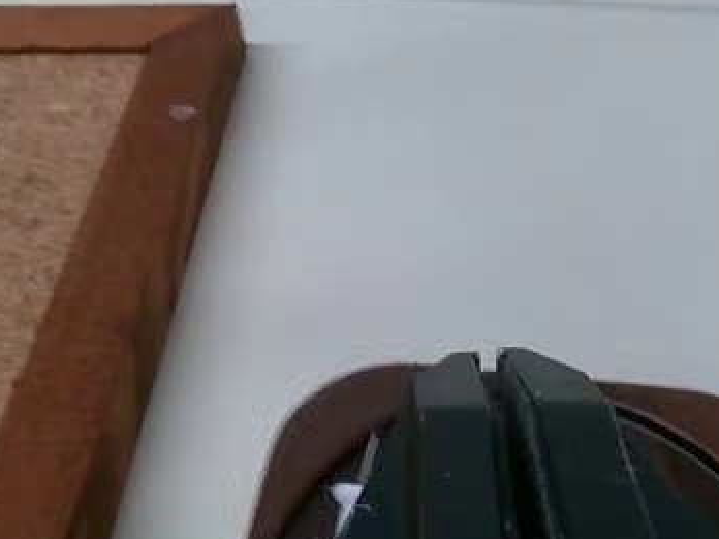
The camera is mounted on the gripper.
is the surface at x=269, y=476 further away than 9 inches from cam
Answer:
no
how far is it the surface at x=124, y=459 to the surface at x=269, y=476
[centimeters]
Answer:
About 2.9 centimeters, straight-line.
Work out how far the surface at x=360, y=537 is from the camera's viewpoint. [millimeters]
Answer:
Its depth is about 67 millimeters.
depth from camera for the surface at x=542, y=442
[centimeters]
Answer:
The camera is 7.0 centimeters from the surface at x=542, y=442.
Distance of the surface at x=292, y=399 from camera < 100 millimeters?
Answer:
no
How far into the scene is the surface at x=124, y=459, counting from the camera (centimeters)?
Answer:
I'd say 14.4 centimeters.
